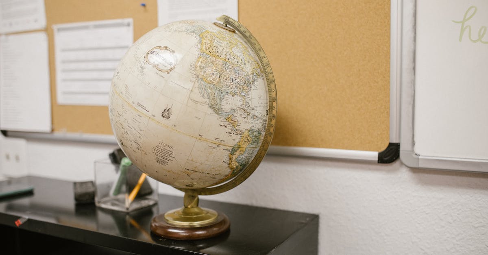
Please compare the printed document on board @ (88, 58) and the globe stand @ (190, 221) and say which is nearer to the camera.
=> That would be the globe stand.
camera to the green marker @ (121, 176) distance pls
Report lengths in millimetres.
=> Around 1266 mm.
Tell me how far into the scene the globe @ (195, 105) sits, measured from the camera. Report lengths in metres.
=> About 0.940 m.
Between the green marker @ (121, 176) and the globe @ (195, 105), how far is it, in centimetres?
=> I'd say 40.6 cm.
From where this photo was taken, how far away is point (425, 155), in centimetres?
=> I'd estimate 109.5 cm.
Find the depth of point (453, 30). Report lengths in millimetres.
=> I'd estimate 1057 mm.
